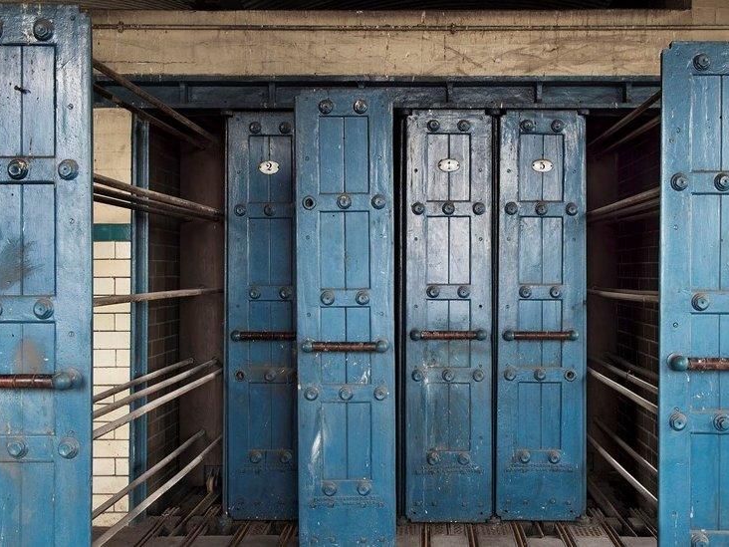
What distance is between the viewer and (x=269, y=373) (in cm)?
466

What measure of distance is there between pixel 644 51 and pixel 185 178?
390 cm

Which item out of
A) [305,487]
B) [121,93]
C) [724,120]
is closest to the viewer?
[724,120]

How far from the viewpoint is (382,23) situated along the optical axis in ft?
16.1

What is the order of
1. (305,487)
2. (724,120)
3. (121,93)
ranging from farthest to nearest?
(121,93) > (305,487) > (724,120)

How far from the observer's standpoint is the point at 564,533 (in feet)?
13.9

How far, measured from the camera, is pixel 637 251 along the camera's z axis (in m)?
4.89

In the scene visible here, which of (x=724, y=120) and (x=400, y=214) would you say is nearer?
(x=724, y=120)

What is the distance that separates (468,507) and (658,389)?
1962 mm

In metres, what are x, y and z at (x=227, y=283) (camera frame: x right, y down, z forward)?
(-0.99, 0.07, 4.65)

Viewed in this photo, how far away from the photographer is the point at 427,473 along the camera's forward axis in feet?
14.6

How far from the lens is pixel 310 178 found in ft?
12.5

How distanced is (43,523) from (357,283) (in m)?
1.96

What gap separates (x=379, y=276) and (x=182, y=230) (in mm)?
2425

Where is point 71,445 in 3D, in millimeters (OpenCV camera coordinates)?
(-1264, 746, 2813)

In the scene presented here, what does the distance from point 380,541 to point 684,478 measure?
1833 mm

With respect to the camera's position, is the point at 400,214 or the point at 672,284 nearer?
the point at 672,284

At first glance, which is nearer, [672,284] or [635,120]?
[672,284]

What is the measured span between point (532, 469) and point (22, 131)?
3709 millimetres

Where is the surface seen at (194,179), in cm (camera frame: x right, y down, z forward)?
(-146, -81, 557)

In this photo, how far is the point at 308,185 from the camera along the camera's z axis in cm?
382

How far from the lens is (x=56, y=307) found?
2821mm

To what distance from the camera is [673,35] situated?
15.5 ft
